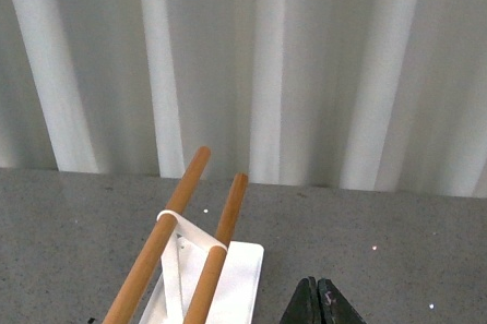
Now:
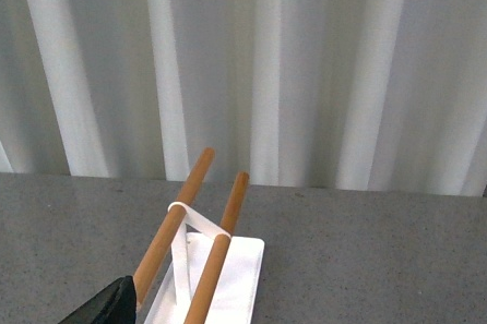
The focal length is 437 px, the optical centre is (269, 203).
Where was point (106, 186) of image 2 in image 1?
[95, 182]
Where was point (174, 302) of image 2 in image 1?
[164, 316]
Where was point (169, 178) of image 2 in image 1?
[163, 175]
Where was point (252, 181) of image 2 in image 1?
[252, 179]
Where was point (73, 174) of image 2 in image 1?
[61, 169]
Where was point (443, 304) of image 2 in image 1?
[457, 320]
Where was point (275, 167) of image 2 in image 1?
[276, 164]
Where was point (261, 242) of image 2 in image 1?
[260, 248]
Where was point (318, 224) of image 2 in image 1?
[321, 227]
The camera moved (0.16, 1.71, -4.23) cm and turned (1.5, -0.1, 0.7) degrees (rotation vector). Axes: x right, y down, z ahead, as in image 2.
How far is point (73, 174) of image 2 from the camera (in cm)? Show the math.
Match in image 1: (61, 169)
Lens distortion: small
Corrected for the turn = (61, 169) rotated by (-1.5, 0.1, -0.7) degrees = (62, 183)
Parallax in x = 62 - 73 = -11 px
Pixels from centre = 62 - 269 = -207 px
Depth = (focal length * move right - pixels from centre * move ahead) / parallax = (437 * 0.16 - (-207) * (-4.23)) / (-11) = (69.92 - 875.61) / (-11) = -805.69 / (-11) = 73.2 cm
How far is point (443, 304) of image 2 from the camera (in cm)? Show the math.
Match in image 1: (457, 320)
Lens distortion: small
Corrected for the turn = (457, 320) rotated by (-1.5, 0.1, -0.7) degrees = (461, 330)
Parallax in y = 330 - 304 = 26 px
Pixels from centre = 330 - 203 = 127 px
Depth = (focal length * move down - pixels from centre * move ahead) / parallax = (437 * 1.71 - 127 * (-4.23)) / 26 = (747.27 - (-537.21)) / 26 = 1284.48 / 26 = 49.4 cm
